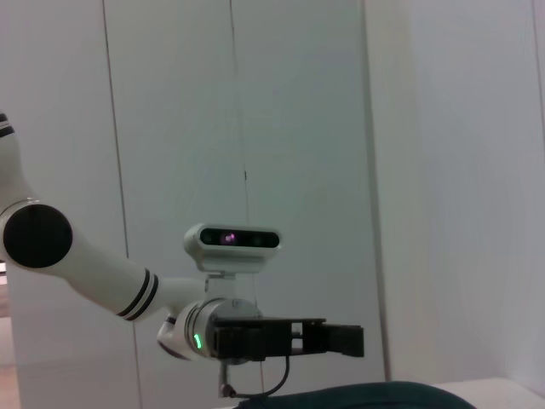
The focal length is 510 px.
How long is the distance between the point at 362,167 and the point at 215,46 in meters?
0.576

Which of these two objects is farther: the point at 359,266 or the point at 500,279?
the point at 359,266

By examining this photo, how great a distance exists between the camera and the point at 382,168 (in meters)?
1.476

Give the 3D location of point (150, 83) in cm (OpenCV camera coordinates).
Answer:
(-38.7, -37.1, 156.7)

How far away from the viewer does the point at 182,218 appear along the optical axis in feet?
5.182

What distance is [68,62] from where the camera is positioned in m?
1.559

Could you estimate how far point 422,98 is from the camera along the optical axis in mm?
1035

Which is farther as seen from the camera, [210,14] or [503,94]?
[210,14]

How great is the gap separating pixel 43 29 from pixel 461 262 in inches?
53.20

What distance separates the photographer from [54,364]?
1.593m

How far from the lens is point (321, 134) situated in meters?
1.563

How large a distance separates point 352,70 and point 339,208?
0.417 m

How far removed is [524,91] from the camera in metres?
0.719

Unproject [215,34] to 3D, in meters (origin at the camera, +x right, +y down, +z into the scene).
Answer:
(-0.190, -0.519, 1.561)

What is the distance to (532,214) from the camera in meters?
0.733

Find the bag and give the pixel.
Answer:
[375, 396]

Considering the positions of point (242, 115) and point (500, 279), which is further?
point (242, 115)

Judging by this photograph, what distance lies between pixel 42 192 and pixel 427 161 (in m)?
1.133
